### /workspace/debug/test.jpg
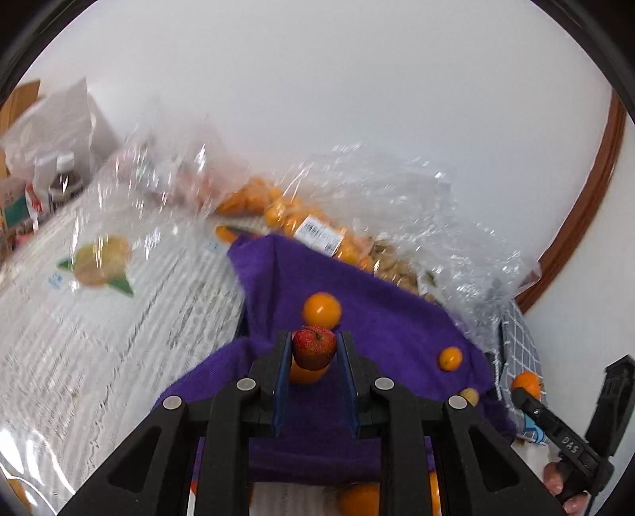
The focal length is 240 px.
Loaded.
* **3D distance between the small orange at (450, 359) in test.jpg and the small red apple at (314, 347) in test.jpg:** 9.1 in
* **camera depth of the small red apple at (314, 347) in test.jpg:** 4.4 in
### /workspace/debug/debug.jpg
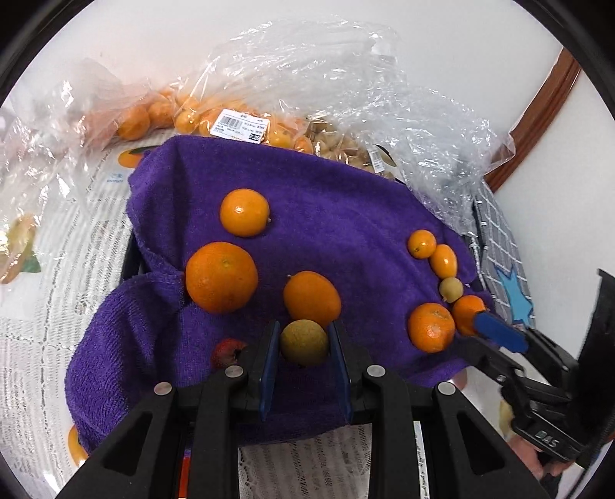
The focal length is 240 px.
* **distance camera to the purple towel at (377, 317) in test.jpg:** 11.1 in
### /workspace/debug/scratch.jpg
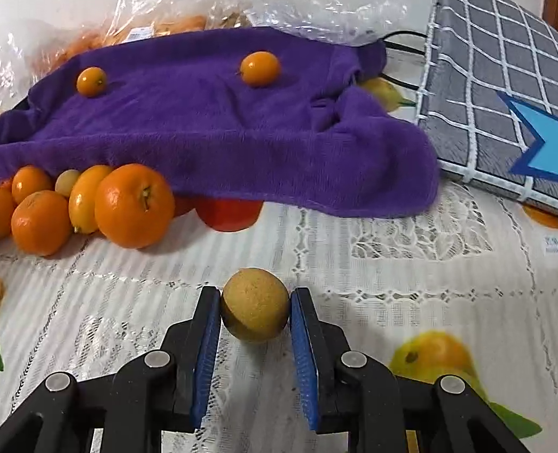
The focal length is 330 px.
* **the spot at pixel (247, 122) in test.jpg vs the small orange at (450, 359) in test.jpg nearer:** the small orange at (450, 359) in test.jpg
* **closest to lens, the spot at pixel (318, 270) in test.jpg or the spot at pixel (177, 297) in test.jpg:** the spot at pixel (177, 297) in test.jpg
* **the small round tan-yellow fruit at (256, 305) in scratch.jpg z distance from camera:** 4.3 in
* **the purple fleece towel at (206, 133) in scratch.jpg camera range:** 6.4 in
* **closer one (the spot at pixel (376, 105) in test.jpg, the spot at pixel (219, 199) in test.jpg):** the spot at pixel (219, 199) in test.jpg
